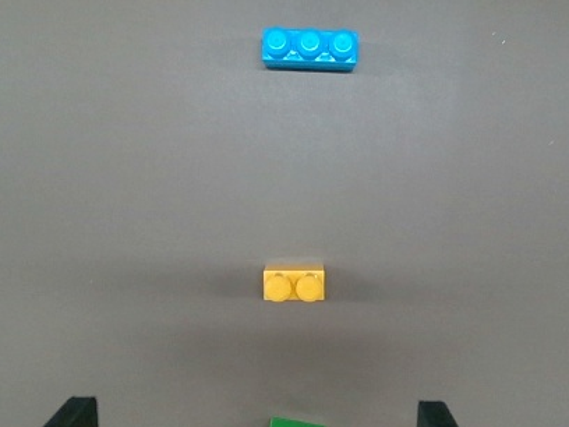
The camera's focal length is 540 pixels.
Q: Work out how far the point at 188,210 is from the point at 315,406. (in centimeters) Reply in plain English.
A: Straight line: 25.8 centimetres.
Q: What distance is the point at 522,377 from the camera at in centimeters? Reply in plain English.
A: Somewhere near 59.2 centimetres.
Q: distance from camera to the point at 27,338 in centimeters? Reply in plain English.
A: I'd estimate 60.1 centimetres.
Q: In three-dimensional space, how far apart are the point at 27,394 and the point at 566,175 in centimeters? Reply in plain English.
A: Just about 63.9 centimetres.
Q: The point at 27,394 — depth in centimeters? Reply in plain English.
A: Roughly 60.7 centimetres from the viewpoint.
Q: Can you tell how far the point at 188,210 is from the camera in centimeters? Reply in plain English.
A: The point at 188,210 sits about 58.4 centimetres away.
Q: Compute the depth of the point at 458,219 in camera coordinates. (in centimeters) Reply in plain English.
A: I'd estimate 57.9 centimetres.
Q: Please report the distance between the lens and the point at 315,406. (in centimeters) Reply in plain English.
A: Approximately 60.0 centimetres.
